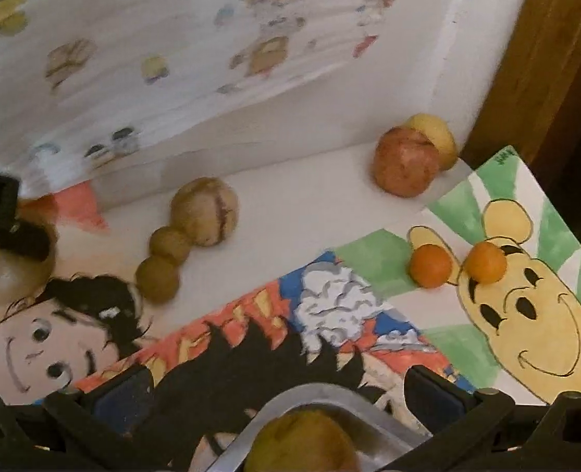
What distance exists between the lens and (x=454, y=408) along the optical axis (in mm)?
89

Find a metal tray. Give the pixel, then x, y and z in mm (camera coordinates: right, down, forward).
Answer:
(306, 400), at (8, 84, 188)

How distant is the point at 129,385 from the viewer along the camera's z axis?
0.10 m

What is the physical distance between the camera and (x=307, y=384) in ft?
0.65

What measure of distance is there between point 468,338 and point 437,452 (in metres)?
0.21

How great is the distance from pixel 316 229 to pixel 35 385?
8.87 inches

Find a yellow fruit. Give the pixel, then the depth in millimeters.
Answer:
(433, 132), 366 millimeters

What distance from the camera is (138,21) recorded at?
184mm

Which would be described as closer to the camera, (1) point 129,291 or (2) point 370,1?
(1) point 129,291

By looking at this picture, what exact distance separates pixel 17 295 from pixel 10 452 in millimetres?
182

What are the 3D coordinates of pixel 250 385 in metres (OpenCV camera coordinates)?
(-0.021, 0.081, 0.200)

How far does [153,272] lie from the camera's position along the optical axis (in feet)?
0.73

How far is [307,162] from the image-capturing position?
0.36m

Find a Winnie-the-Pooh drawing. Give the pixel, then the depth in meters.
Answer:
(535, 322), 0.274 meters

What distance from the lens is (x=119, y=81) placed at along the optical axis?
7.97 inches

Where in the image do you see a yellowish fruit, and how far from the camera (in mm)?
[300, 442], 136 mm

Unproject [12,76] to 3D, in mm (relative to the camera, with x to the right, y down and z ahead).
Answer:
(-138, -85, 148)

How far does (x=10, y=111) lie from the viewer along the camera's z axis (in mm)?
161

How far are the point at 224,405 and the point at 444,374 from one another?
0.13 metres

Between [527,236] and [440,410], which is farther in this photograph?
[527,236]

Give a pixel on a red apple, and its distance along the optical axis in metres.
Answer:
(405, 166), 0.326 metres

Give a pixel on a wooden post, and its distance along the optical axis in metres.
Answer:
[551,36], 0.275 metres

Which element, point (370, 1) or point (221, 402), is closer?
point (221, 402)
